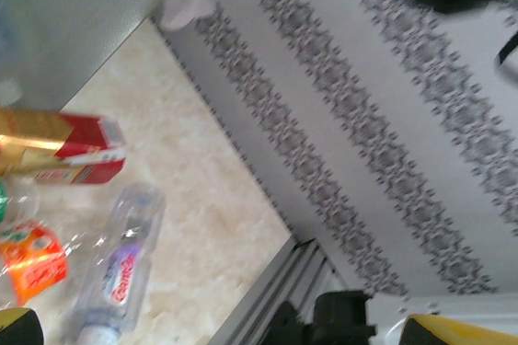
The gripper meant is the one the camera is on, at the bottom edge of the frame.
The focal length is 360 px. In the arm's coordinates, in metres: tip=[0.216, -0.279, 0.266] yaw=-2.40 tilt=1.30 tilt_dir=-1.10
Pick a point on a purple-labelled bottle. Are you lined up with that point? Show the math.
Purple-labelled bottle: pixel (118, 272)
Spot straight below the gripper: below the image
Offset right in the image ≈ 0.068 m
Offset up in the image ≈ 0.126 m
Image right, in the arm's axes = (cos(yaw), sin(yaw)) = (cos(-2.40), sin(-2.40)) = (-0.737, -0.675)
Image up, in the arm's axes = (-sin(yaw), cos(yaw)) = (0.675, -0.737)
Move = offset right · image right + offset up · image up = 0.068 · (-0.737, -0.675) + 0.126 · (0.675, -0.737) = (0.035, -0.139) m
New position = tip + move = (0.216, -0.279) + (0.035, -0.139) = (0.251, -0.418) m
Length of the move = √(0.035² + (-0.139)²) = 0.143 m
Lined up (within 0.02 m)? 0.143 ≥ 0.02, so no
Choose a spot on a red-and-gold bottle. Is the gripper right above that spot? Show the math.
Red-and-gold bottle: pixel (49, 148)
Spot straight below the gripper: below the image
Offset right in the image ≈ -0.028 m
Offset up in the image ≈ 0.208 m
Image right, in the arm's axes = (cos(yaw), sin(yaw)) = (cos(-2.40), sin(-2.40)) = (-0.737, -0.675)
Image up, in the arm's axes = (-sin(yaw), cos(yaw)) = (0.675, -0.737)
Move = offset right · image right + offset up · image up = -0.028 · (-0.737, -0.675) + 0.208 · (0.675, -0.737) = (0.161, -0.134) m
New position = tip + move = (0.216, -0.279) + (0.161, -0.134) = (0.377, -0.413) m
Length of the move = √(0.161² + (-0.134)²) = 0.209 m
Lined up (within 0.02 m)? 0.209 ≥ 0.02, so no
